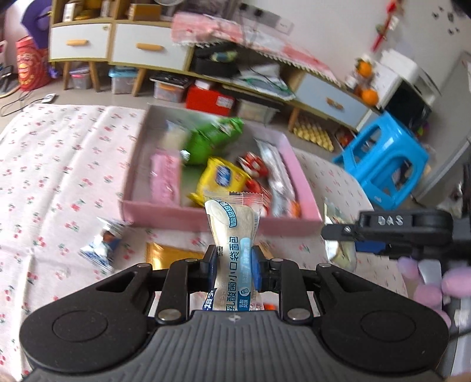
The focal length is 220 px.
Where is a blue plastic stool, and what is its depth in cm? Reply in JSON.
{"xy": [383, 164], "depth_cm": 80.9}
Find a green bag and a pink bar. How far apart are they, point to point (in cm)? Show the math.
Green bag: pixel (206, 141), depth ≈ 28.1 cm
Pink bar: pixel (165, 179), depth ≈ 24.2 cm
Gap across the image ≈ 6.9 cm
Depth gap = 28.1 − 24.2 = 3.9 cm
Total distance = √(gap across the image² + depth gap²) = √(6.9² + 3.9²) = 7.9 cm
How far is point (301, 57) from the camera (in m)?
0.853
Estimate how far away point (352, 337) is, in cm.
4.6
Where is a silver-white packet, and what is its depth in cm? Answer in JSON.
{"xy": [277, 173], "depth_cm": 33.0}
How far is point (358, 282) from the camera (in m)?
0.075
